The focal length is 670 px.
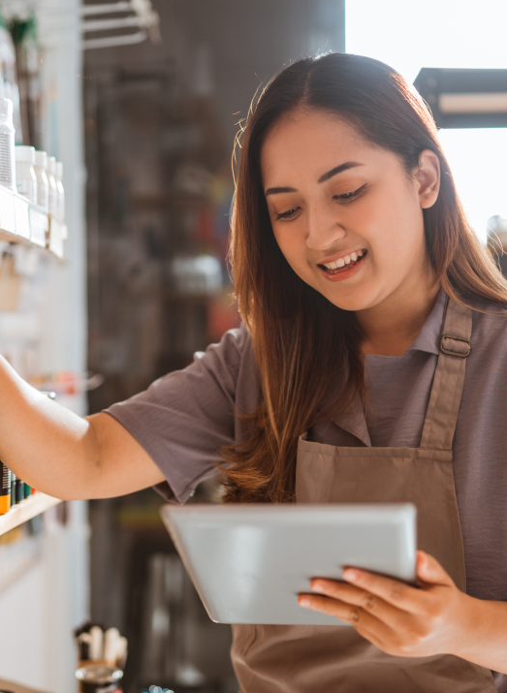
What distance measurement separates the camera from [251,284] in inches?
48.3

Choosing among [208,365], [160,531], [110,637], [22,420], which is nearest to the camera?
[22,420]

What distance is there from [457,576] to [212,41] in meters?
2.27

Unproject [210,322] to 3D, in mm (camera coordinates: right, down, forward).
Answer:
(-166, -94, 2604)

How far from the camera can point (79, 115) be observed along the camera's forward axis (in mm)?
2656

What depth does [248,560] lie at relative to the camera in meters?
0.74

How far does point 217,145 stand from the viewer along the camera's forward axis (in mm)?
2582

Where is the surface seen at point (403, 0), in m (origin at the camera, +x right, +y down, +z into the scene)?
(0.52, -1.21, 2.34)

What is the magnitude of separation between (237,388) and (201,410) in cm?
8

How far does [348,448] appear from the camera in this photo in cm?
105

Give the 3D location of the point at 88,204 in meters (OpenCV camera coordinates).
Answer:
(-0.65, -0.56, 2.64)

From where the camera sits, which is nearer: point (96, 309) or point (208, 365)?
point (208, 365)

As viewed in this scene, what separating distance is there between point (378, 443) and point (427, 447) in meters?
0.09

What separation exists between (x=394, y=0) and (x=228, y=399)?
1.79 m

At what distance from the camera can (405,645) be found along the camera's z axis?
2.40 ft

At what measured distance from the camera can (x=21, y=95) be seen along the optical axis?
1.93 metres

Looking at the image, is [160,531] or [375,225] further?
[160,531]

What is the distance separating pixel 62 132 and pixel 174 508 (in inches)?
87.6

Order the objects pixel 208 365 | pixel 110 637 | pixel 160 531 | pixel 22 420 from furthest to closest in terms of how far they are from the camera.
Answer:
1. pixel 160 531
2. pixel 110 637
3. pixel 208 365
4. pixel 22 420

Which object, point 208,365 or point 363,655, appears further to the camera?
point 208,365

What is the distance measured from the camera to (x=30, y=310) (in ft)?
7.71

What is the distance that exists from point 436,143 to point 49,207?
0.70 meters

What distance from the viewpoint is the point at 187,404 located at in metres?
1.21
